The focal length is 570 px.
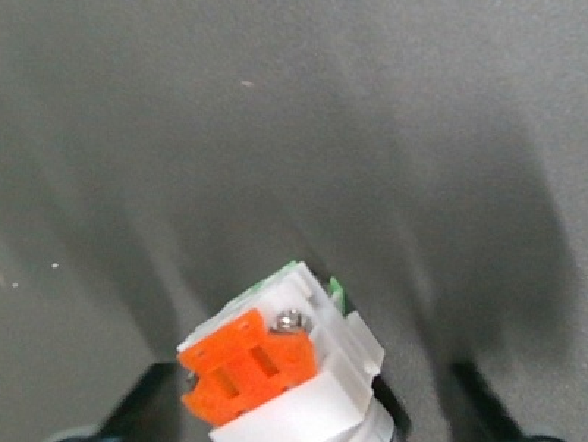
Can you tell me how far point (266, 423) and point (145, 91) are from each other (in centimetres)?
8.7

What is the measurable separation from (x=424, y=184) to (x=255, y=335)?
0.172 ft

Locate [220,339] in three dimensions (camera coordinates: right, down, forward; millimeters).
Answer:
(-16, 26, 130)

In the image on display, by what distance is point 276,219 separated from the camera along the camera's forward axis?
149 mm

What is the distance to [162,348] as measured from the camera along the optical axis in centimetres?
17.4

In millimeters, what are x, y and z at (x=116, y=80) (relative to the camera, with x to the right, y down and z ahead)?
(-46, -37, 151)

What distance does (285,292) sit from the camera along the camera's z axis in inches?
5.25

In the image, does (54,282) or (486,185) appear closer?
(486,185)

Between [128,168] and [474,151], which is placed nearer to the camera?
[474,151]

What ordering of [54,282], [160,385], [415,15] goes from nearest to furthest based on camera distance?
[415,15]
[160,385]
[54,282]

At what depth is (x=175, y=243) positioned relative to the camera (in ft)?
0.528

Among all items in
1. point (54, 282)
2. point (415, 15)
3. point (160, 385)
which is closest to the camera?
point (415, 15)

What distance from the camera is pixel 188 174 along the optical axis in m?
0.153

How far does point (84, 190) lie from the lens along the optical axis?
0.165 metres

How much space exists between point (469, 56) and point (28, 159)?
0.124 meters

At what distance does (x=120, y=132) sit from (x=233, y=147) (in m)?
0.032

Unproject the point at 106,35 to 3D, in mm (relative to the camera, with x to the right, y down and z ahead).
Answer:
(-48, -48, 148)

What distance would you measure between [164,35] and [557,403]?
0.135 metres

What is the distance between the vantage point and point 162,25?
0.143 meters

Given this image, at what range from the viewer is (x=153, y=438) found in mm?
142

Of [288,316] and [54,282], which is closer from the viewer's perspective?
[288,316]

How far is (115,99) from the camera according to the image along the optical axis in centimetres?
15.3

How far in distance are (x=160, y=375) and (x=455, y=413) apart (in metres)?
0.077
